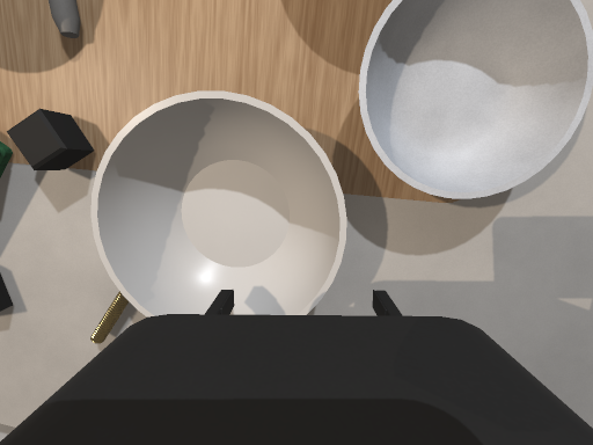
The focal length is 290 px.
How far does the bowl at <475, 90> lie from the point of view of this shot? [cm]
The camera is 14.4 cm from the bowl at <475, 90>.

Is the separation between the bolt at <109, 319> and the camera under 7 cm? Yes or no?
No.

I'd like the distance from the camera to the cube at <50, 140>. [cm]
Depth: 13.9 cm.

